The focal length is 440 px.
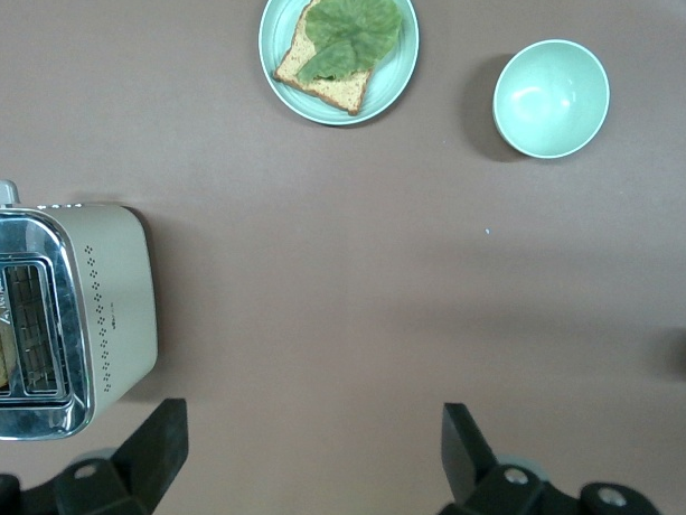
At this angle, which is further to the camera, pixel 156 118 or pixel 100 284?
pixel 156 118

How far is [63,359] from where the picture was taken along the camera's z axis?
47.1 cm

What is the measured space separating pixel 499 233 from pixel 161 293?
18.75 inches

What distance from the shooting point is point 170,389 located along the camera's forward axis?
0.631 meters

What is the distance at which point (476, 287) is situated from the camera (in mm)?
594

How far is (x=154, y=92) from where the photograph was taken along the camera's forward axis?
0.576 meters

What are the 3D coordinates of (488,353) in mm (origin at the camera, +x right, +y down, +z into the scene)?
(204, 134, 605)

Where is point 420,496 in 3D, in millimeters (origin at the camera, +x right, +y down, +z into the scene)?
(115, 356, 637)

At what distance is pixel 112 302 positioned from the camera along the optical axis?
508 mm

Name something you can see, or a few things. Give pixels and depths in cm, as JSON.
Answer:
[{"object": "toaster", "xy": [65, 318], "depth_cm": 45.4}]

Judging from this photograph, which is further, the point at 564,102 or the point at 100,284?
the point at 564,102

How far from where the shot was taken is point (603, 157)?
56.3 centimetres

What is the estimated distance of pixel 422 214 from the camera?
1.917ft

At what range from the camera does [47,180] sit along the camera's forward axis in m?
0.596

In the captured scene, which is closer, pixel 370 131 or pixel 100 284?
pixel 100 284

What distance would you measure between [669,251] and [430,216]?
32.3cm

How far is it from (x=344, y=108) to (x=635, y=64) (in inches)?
14.63

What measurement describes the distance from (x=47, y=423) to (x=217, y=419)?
21.9cm
